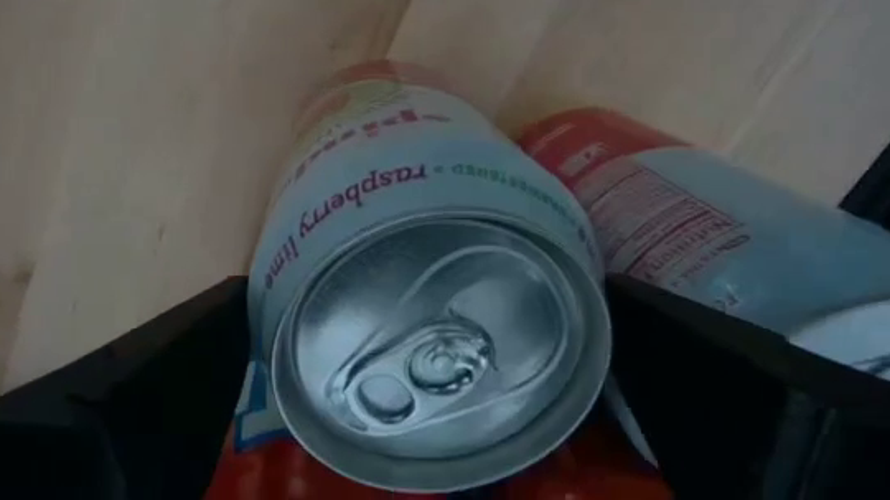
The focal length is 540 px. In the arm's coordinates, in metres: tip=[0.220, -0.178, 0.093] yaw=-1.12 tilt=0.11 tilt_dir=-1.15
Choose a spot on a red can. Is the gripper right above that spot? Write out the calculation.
Red can: at (666, 220)
Spot straight below the gripper: (420, 302)
Gap right in the image ≈ 0.055 m
Gap up in the image ≈ 0.013 m
Image right, in the arm's axes = (cos(yaw), sin(yaw)) = (cos(-1.12), sin(-1.12)) = (0.436, -0.900)
Image up, in the arm's axes = (-sin(yaw), cos(yaw)) = (0.900, 0.436)
Move = gap right * image right + gap up * image up = 0.055 * (0.436, -0.900) + 0.013 * (0.900, 0.436) = (0.036, -0.044) m
Target = tip + move = (0.220, -0.178) + (0.036, -0.044) = (0.256, -0.222) m
Distance to move = sqrt(0.036^2 + (-0.044)^2) = 0.057 m
Lined up (within 0.02 m)? 0.057 >= 0.02, so no
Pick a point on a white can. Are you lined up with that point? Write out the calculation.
White can: at (427, 302)
Spot straight below the gripper: (420, 302)
Gap right in the image ≈ -0.002 m
Gap up in the image ≈ 0.010 m
Image right, in the arm's axes = (cos(yaw), sin(yaw)) = (cos(-1.12), sin(-1.12)) = (0.436, -0.900)
Image up, in the arm's axes = (-sin(yaw), cos(yaw)) = (0.900, 0.436)
Move = gap right * image right + gap up * image up = -0.002 * (0.436, -0.900) + 0.010 * (0.900, 0.436) = (0.008, 0.006) m
Target = tip + move = (0.220, -0.178) + (0.008, 0.006) = (0.228, -0.172) m
Distance to move = sqrt(0.008^2 + 0.006^2) = 0.010 m
Lined up (within 0.02 m)? 0.010 < 0.02, so yes
